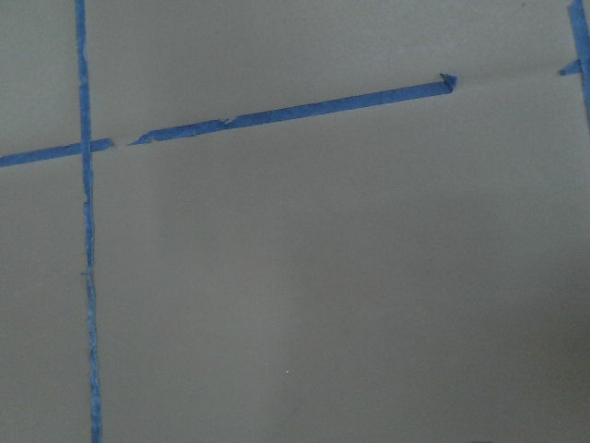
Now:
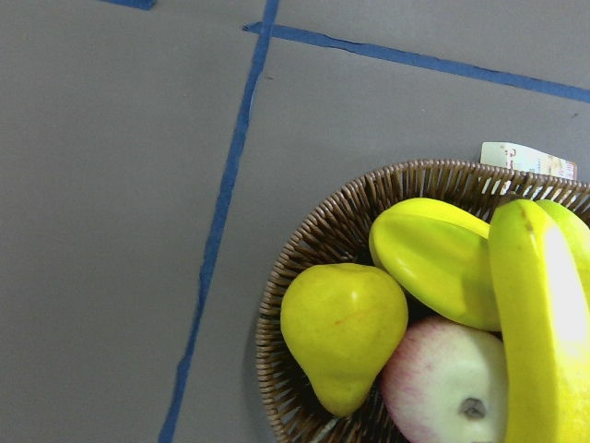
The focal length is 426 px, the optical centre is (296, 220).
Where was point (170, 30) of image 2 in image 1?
[483, 104]
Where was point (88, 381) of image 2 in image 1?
out of view
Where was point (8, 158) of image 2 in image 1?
[371, 283]
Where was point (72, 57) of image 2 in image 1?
[394, 165]
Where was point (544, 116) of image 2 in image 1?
out of view
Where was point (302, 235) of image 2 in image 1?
out of view
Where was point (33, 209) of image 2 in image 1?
[416, 325]
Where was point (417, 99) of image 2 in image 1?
out of view
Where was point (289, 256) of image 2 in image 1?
out of view
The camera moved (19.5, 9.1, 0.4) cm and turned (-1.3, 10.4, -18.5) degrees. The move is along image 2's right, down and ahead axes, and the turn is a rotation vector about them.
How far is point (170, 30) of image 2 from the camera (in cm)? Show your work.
In image 1: (483, 104)
Lens distortion: small
Corrected for the turn = (483, 104) rotated by (1.3, -10.4, 18.5) degrees = (425, 151)
Shift in x = 425 - 170 = 255 px
Pixels from centre = 425 - 296 = 129 px
Depth = (focal length * move right - pixels from centre * move ahead) / shift = (426 * 19.5 - 129 * 0.4) / 255 = (8307 - 51.6) / 255 = 8255.4 / 255 = 32.4 cm
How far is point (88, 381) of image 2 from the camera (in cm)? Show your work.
In image 1: out of view, so can't triangulate
Depth by eye: about 30.1 cm
